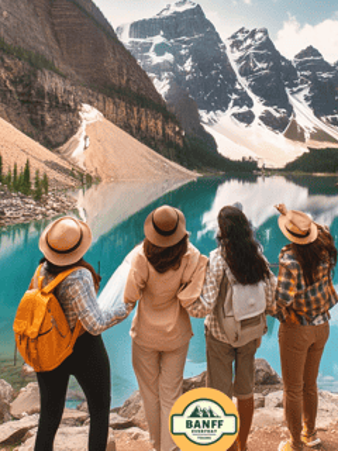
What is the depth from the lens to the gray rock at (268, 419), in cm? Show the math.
Edge pixels: (252, 419), (284, 416)
True span parallel to the image plane ≈ 35.0 cm
Apparent span = sqrt((284 - 252)^2 + (419 - 416)^2) = 32 px
Focal length ≈ 380 px
Distance from the camera = focal length * true span / apparent span = 380 * 35.0 / 32 = 415.6 cm
